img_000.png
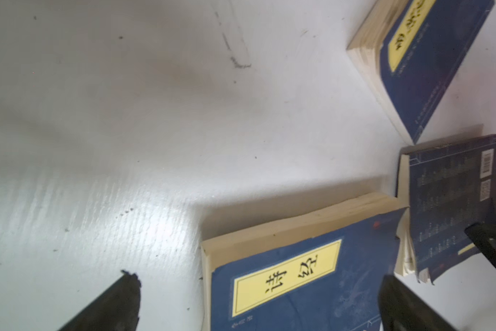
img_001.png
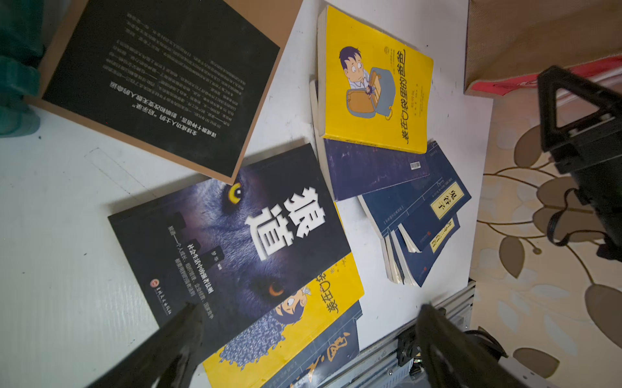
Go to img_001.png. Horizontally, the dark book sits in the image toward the left.
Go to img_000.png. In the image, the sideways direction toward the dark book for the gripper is right.
